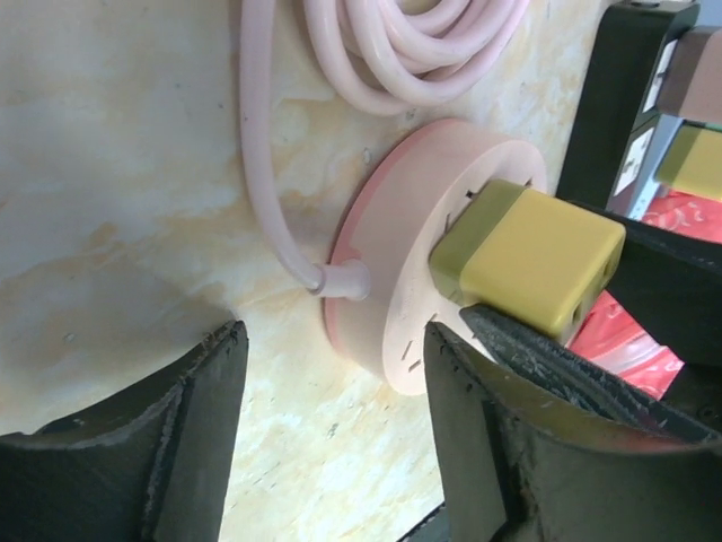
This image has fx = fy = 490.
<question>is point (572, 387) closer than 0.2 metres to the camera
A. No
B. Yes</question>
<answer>B. Yes</answer>
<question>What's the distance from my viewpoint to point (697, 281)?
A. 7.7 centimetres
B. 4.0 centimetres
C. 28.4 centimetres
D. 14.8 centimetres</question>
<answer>D. 14.8 centimetres</answer>
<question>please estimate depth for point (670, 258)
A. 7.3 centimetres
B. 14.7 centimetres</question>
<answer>B. 14.7 centimetres</answer>
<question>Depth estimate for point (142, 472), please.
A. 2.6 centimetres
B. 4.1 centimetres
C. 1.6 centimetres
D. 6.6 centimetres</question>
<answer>D. 6.6 centimetres</answer>
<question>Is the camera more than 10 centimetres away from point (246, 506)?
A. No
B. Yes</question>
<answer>B. Yes</answer>
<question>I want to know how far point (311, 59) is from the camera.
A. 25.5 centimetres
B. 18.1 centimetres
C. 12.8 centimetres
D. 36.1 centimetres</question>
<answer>C. 12.8 centimetres</answer>
